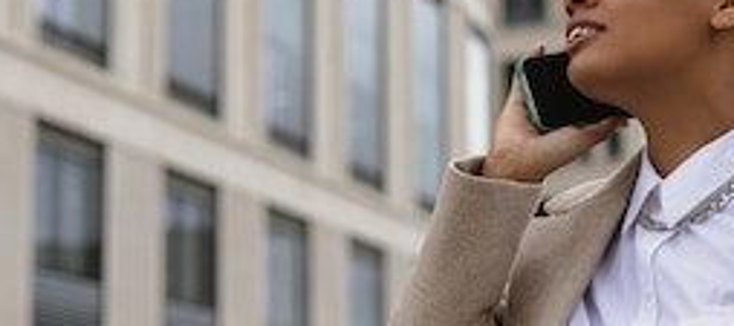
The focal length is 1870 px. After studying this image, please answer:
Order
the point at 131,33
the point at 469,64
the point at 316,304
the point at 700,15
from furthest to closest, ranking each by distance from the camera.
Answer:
the point at 469,64, the point at 316,304, the point at 131,33, the point at 700,15

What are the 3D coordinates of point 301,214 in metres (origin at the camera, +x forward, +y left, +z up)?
(29.91, 1.04, -0.83)

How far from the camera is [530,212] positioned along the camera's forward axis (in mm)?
1983

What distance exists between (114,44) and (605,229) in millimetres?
23277

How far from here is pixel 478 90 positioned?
39.4 m

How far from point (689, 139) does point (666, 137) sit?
0.9 inches

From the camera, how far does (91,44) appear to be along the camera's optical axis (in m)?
24.5

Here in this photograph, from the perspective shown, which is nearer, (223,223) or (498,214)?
(498,214)

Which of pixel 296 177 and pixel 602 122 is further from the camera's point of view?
pixel 296 177

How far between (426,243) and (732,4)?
0.40 meters

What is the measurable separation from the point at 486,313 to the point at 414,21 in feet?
111

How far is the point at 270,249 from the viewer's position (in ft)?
95.5

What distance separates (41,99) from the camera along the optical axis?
902 inches

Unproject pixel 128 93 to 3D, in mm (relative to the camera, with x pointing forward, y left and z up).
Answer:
(24911, 3177, 924)

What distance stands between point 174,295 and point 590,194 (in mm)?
24260

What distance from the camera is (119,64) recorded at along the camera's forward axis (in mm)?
24934

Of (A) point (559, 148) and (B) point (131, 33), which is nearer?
(A) point (559, 148)

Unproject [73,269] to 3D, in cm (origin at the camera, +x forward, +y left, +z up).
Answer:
(2356, 370, -135)

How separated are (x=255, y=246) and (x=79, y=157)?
4671 millimetres

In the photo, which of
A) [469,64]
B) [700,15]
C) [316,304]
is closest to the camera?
[700,15]

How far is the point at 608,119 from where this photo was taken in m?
2.01

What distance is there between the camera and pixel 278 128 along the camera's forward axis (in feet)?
98.0

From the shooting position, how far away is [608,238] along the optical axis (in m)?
1.96
